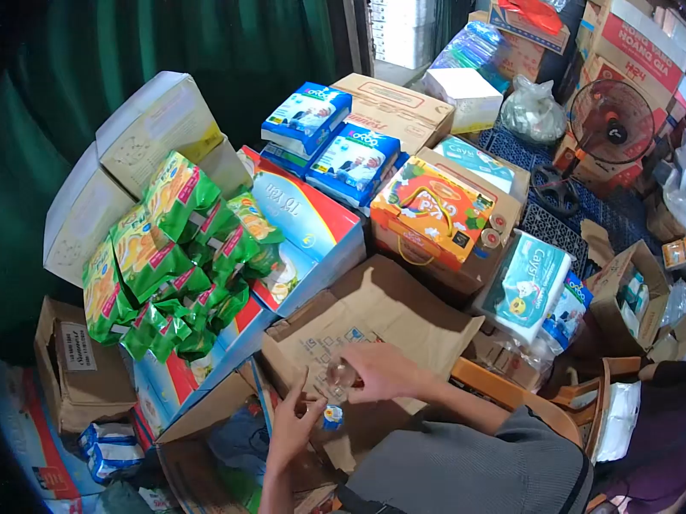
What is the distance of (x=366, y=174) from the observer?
24.72 inches

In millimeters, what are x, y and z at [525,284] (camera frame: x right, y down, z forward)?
(486, 77, 583)

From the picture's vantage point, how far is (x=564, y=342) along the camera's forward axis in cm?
51.5

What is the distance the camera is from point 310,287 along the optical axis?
0.60 meters

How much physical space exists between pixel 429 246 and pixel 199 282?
471 mm

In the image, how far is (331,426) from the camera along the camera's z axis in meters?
0.40

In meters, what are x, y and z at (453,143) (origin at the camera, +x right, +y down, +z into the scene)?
(0.386, -0.404, 0.811)

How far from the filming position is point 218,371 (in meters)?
0.53

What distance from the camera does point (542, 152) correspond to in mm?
1303

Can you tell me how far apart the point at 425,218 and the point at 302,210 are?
29.2 cm

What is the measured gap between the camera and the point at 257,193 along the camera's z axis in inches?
27.11

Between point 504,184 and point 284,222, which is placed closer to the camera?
point 284,222

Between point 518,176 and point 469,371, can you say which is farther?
point 518,176

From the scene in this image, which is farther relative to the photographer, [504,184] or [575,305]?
[504,184]

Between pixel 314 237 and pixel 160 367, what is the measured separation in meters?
0.54

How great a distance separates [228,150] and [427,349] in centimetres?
67.0

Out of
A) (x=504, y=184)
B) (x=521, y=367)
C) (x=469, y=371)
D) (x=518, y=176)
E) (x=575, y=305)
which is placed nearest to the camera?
(x=469, y=371)

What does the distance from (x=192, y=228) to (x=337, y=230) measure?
32.7 cm

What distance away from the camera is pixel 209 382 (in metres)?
0.52

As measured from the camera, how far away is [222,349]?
524 mm

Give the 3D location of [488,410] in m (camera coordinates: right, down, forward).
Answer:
(0.238, 0.262, 0.339)

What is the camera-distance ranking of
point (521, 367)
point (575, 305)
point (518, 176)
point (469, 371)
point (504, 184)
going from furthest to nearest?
1. point (518, 176)
2. point (504, 184)
3. point (521, 367)
4. point (575, 305)
5. point (469, 371)

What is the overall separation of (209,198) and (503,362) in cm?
82.5
